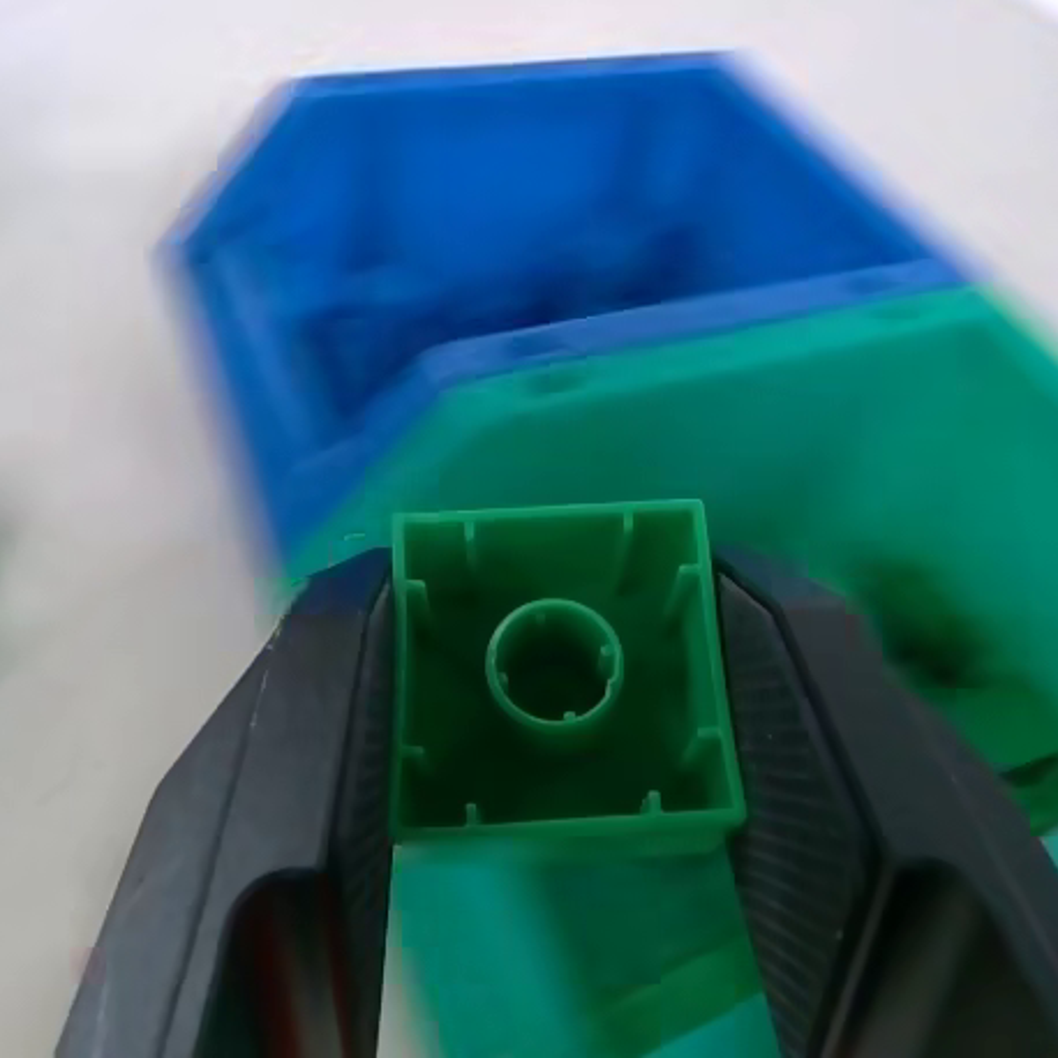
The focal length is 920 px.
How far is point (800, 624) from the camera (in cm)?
7.4
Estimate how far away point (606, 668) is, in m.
0.089
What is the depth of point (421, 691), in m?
0.089
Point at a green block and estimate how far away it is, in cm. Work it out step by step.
Location: (562, 724)
Endpoints: (556, 508), (568, 852)
Size in pixels = √((568 - 556)² + (852 - 508)²) = 344 px
Actual size ≈ 3.2 cm
Depth = focal length × actual size / size in pixels = 920 × 3.2 / 344 = 8.6 cm
